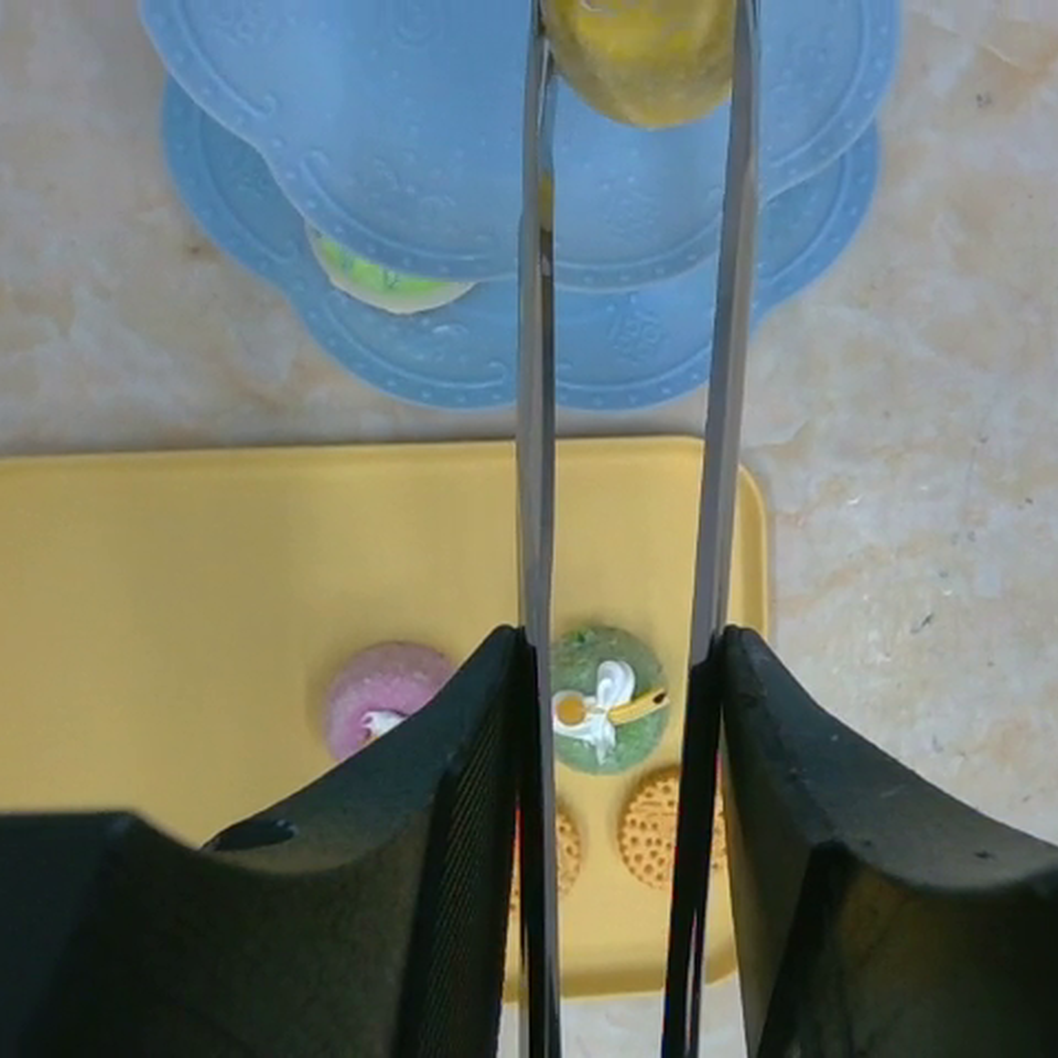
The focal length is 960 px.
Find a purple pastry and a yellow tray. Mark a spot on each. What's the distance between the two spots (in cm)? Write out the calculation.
Purple pastry: pixel (397, 673), depth ≈ 34.5 cm
Yellow tray: pixel (164, 585), depth ≈ 35.6 cm
Difference in the image plane ≈ 9.6 cm
Depth difference = 35.6 − 34.5 = 1.1 cm
Distance = √(difference in the image plane² + depth difference²) = √(9.6² + 1.1²) = 9.7 cm
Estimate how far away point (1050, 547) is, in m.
0.393
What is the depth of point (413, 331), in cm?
35.0
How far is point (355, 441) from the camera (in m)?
0.361
